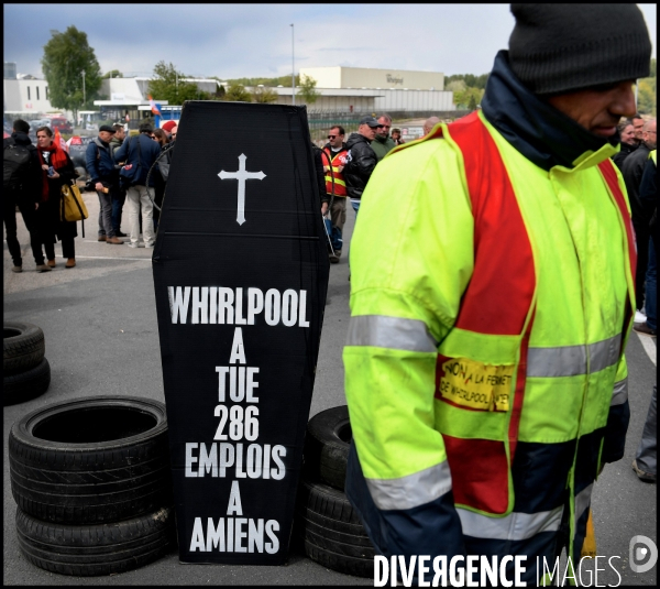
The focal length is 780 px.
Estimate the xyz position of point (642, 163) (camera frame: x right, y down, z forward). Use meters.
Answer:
(3.10, -1.30, 7.76)

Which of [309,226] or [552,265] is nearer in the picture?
[552,265]

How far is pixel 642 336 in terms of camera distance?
8102mm

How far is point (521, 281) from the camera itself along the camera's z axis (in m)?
1.59

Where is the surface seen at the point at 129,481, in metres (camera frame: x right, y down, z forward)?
(-0.86, 0.80, 3.35)

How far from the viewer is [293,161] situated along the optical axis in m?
3.10

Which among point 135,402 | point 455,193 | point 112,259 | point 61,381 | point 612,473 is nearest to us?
point 455,193

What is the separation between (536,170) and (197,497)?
7.40ft

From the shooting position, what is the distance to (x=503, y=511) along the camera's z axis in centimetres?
172

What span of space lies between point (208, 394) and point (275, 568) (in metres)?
0.88

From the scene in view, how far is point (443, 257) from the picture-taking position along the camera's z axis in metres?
1.56

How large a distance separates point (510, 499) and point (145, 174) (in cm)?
1153

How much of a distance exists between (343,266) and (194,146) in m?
8.31

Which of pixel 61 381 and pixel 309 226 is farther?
pixel 61 381

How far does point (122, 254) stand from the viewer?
12531 mm

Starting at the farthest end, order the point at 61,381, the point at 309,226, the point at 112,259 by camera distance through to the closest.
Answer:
the point at 112,259, the point at 61,381, the point at 309,226

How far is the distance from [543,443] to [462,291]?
0.41 m

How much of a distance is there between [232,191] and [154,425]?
55.9 inches

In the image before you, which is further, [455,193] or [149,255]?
[149,255]

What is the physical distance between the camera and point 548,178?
1.72m

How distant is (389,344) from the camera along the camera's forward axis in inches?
60.9

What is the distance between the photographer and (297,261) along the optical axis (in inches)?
124

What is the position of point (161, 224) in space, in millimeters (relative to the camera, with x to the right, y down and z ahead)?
(-671, -280, 3115)
